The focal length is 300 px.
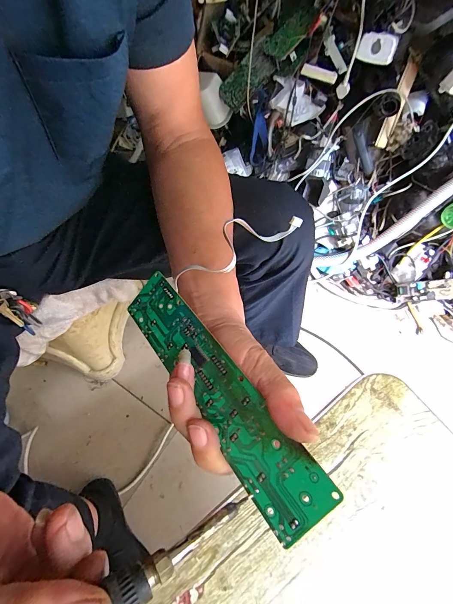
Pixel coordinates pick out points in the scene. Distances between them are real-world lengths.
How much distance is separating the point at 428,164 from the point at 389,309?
1.397 ft

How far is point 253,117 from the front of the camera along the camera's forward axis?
0.86 metres

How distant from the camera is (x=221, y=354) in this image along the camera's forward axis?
21.4 centimetres

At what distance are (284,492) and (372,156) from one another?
3.572 ft

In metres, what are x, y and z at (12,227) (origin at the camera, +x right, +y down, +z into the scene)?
(-0.225, -0.078, 0.315)

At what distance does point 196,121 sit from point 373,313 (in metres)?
0.79

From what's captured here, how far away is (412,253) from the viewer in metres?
0.94

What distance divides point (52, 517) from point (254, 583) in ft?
0.58

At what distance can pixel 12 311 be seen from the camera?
407 millimetres

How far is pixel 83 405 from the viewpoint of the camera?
72.6 centimetres

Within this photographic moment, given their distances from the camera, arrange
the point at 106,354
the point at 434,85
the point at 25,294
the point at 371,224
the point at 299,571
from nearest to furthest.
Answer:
the point at 299,571, the point at 25,294, the point at 106,354, the point at 434,85, the point at 371,224

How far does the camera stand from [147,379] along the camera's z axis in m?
0.77

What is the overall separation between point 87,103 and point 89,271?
261mm

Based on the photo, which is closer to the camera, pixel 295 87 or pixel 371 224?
pixel 295 87

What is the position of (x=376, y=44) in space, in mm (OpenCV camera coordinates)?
(363, -622, 726)

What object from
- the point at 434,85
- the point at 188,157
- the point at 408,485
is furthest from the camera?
the point at 434,85

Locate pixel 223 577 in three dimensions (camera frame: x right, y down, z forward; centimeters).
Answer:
(-0.2, 21.4, 23.3)

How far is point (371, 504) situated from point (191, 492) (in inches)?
19.23

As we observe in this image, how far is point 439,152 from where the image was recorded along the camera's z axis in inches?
32.35

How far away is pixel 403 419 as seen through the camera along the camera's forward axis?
1.007 feet

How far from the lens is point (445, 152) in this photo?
0.80 meters

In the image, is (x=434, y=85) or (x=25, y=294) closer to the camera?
(x=25, y=294)

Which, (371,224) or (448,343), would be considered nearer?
(448,343)
